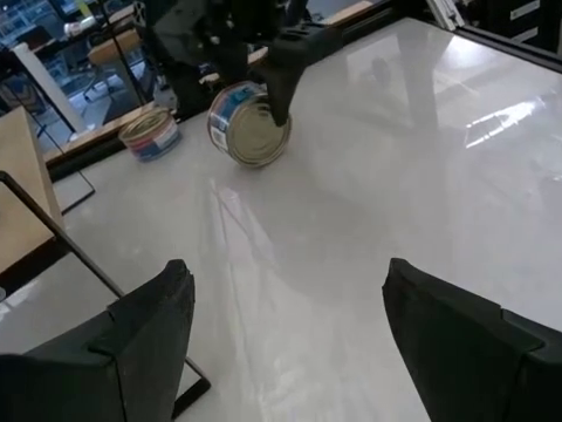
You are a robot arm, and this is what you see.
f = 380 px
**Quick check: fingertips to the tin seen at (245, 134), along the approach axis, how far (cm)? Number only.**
30.2

